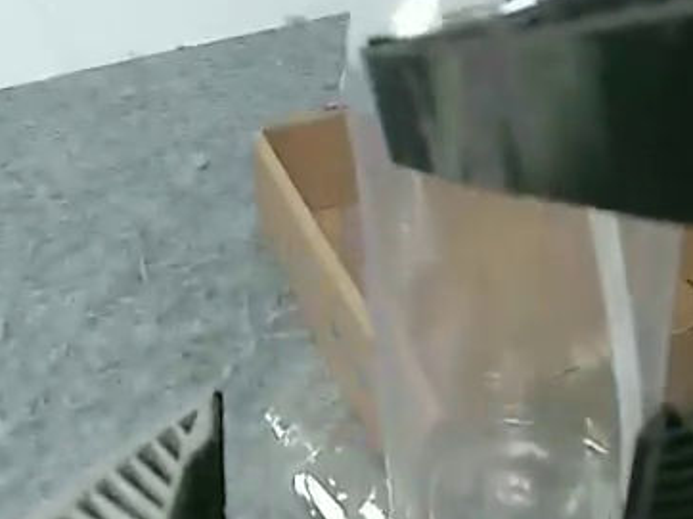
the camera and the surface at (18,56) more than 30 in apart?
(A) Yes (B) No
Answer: B
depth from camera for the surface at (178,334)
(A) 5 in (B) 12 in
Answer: B
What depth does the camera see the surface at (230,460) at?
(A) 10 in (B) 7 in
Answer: A
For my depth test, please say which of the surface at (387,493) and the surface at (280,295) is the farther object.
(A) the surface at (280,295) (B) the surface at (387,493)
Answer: A
